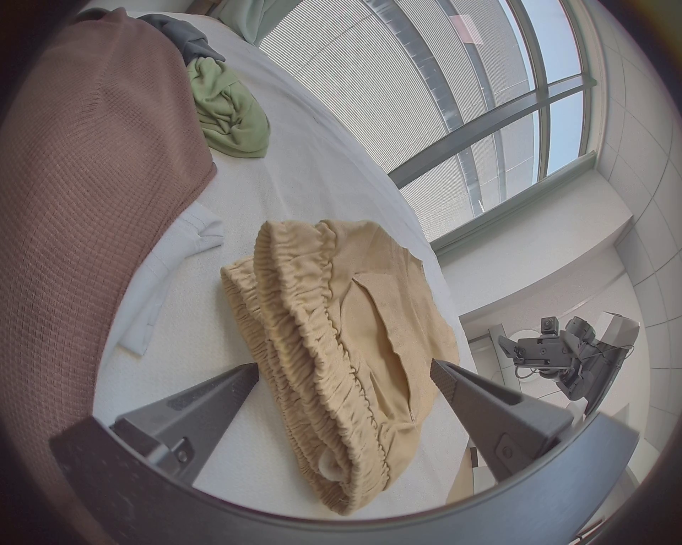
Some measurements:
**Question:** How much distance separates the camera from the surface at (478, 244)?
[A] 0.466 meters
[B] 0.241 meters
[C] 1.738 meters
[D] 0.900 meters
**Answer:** C

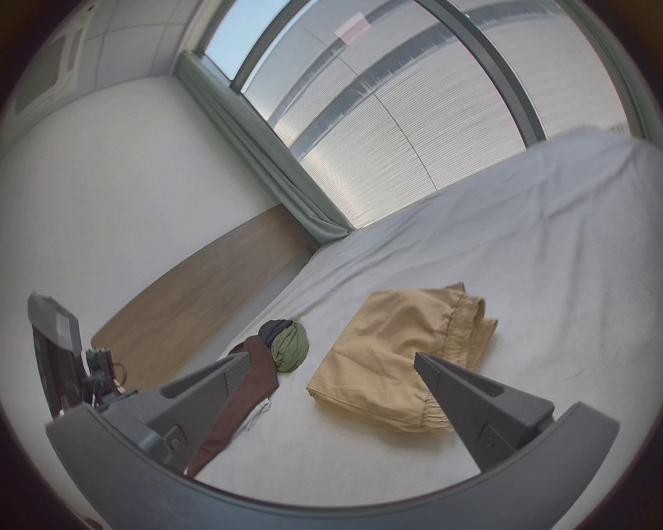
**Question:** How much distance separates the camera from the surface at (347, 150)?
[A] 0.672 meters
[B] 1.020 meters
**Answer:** B

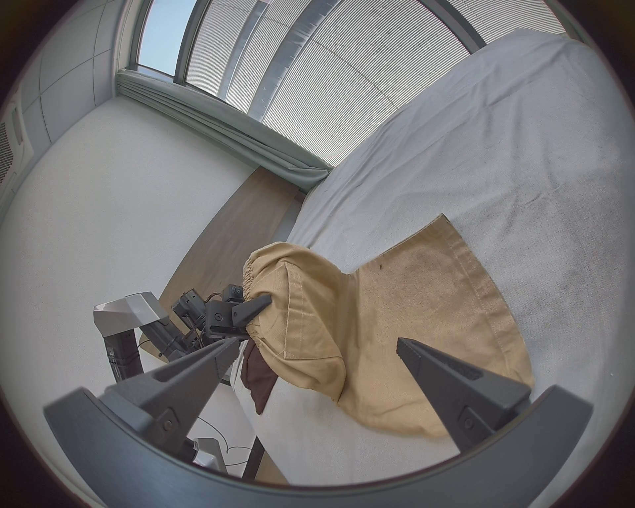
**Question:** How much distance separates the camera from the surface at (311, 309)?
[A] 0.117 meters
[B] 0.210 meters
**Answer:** B

